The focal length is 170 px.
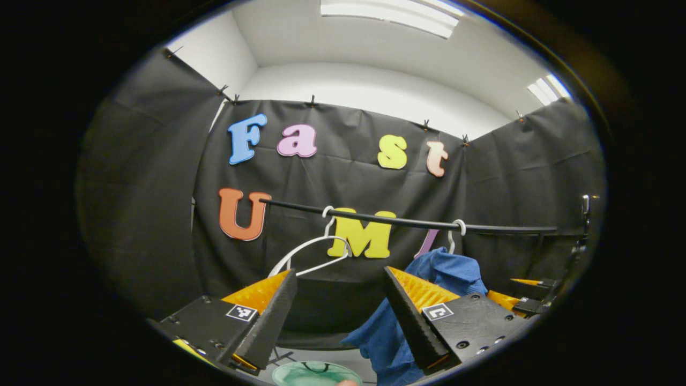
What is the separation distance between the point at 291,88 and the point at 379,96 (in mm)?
822

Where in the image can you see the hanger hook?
(463,229)

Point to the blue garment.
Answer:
[445,268]

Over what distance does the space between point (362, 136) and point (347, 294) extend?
97.9 centimetres

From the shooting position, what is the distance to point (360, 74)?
135.0cm

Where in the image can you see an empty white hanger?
(311, 252)

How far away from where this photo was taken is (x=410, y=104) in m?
1.29

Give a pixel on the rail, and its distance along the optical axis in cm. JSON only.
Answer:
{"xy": [402, 221], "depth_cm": 33.8}

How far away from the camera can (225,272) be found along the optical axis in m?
0.67

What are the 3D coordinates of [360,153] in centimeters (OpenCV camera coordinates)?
(9.5, -26.2, 86.2)

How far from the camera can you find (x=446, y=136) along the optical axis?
958mm

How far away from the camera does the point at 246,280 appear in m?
0.69

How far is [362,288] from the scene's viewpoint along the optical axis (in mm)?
800

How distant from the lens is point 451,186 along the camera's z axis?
89.4 cm

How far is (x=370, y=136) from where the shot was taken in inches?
34.57

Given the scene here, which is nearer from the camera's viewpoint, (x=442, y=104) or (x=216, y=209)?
(x=216, y=209)

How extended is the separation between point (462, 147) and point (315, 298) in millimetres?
1449

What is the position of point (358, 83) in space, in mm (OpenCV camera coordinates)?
(156, -1242, 1307)

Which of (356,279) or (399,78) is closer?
(356,279)

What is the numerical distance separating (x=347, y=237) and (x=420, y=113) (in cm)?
138.5

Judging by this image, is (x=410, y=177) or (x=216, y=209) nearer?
(x=216, y=209)
